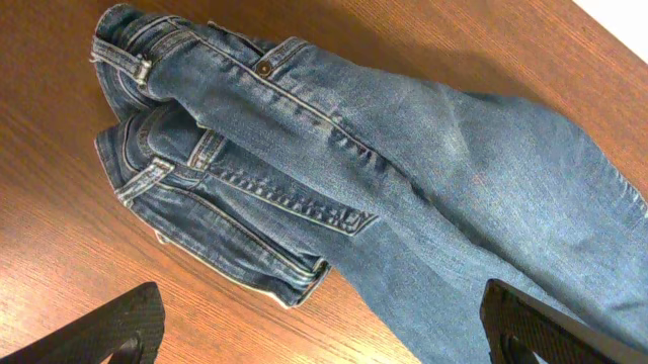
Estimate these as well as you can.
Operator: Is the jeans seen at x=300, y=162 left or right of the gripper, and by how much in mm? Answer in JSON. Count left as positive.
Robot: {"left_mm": 15}
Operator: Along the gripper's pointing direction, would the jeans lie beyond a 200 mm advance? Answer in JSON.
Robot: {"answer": false}
